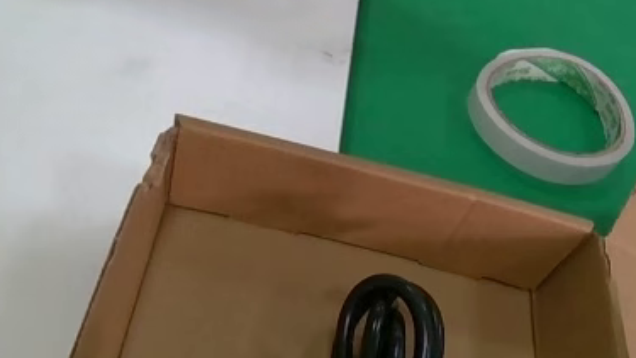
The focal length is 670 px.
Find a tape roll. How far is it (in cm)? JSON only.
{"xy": [557, 165], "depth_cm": 34.6}
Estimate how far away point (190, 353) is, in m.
0.255
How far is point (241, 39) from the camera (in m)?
0.365
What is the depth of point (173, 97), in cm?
33.2
